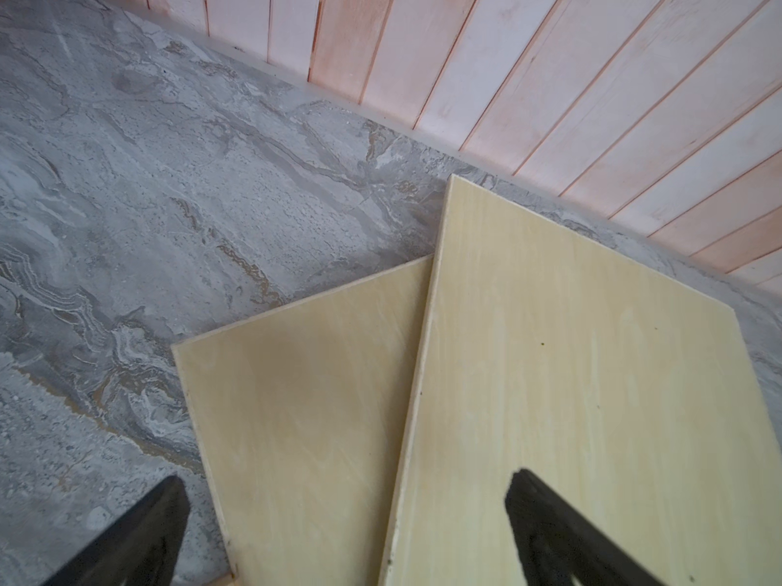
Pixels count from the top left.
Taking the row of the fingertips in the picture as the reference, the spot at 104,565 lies below it.
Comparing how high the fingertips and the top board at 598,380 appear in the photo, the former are lower.
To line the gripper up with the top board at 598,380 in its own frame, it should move 17.1 centimetres to the right and 6.0 centimetres down.
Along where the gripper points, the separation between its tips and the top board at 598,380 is 11.4 centimetres.
